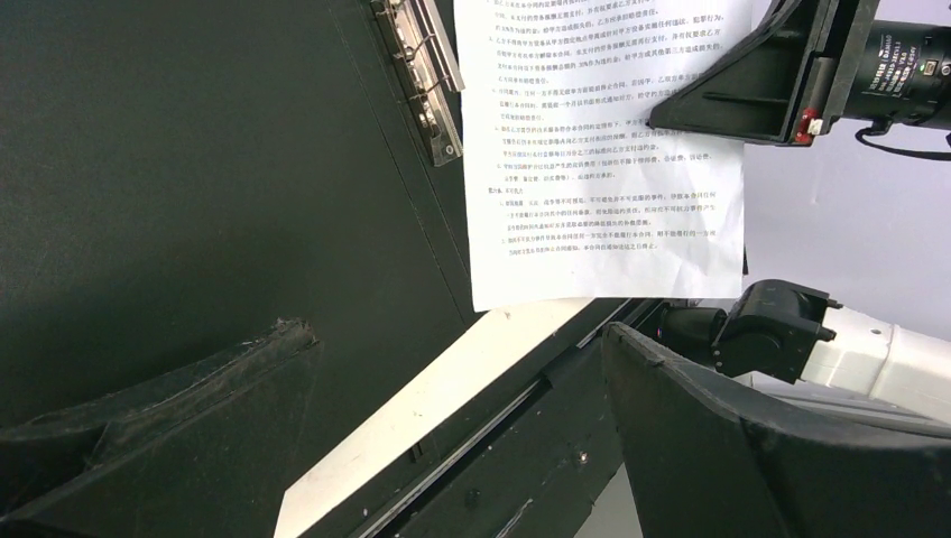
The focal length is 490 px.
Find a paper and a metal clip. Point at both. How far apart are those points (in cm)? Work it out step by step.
Paper: pixel (606, 198), depth ≈ 35.0 cm
Metal clip: pixel (411, 49), depth ≈ 28.3 cm
Offset across the image ≈ 15.3 cm
Depth offset = 35.0 − 28.3 = 6.7 cm
Straight-line distance = √(offset across the image² + depth offset²) = √(15.3² + 6.7²) = 16.7 cm
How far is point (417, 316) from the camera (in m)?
0.29
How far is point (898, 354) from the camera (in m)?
0.38
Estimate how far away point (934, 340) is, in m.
0.39
